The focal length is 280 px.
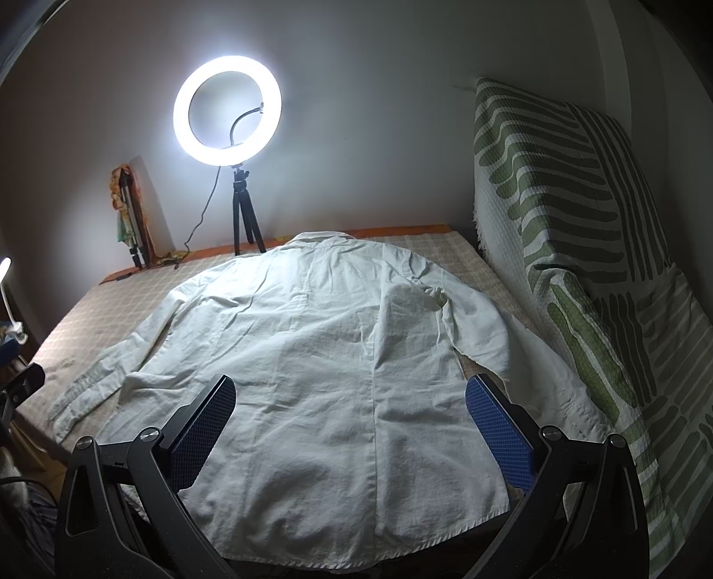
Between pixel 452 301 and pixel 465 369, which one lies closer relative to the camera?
pixel 465 369

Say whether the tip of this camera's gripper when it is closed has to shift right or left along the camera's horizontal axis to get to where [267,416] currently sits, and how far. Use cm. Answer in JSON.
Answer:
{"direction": "left", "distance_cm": 8.7}

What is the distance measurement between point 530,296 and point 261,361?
450mm

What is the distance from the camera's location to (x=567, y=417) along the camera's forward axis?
0.200 m

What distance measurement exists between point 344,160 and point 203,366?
1.746ft

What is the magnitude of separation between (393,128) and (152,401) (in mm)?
694

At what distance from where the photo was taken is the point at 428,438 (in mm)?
221

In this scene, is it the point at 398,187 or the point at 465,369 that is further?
the point at 398,187

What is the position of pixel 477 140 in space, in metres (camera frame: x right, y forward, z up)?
(0.289, 0.505, 0.354)

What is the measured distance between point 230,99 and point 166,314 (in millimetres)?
476

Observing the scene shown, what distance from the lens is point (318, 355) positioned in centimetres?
31.7

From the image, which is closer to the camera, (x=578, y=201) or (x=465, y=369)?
(x=465, y=369)

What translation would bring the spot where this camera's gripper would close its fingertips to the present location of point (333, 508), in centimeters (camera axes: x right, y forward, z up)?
(-1.6, 4.1, -13.6)

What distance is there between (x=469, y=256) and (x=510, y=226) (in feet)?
0.381

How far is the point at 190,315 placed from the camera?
407 mm

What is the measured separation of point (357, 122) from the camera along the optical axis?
542 mm

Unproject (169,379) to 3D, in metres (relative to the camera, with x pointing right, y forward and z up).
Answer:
(-0.242, 0.290, -0.112)

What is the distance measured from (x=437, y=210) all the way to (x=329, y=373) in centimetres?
53.6

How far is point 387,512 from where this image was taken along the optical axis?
6.55 inches

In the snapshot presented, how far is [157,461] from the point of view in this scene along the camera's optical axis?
51mm

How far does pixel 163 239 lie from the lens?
681 millimetres

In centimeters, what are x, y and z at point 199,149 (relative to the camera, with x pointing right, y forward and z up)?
(-34.5, 48.4, 32.9)

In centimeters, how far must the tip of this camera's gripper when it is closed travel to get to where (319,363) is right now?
18.7

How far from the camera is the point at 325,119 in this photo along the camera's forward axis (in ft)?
1.759

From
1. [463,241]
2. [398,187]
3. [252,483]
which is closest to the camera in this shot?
[252,483]

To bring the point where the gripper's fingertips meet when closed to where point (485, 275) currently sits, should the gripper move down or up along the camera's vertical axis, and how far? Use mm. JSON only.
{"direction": "up", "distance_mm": 70}

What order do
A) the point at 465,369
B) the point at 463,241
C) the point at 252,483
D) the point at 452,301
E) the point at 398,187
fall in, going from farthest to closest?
the point at 398,187, the point at 463,241, the point at 452,301, the point at 465,369, the point at 252,483
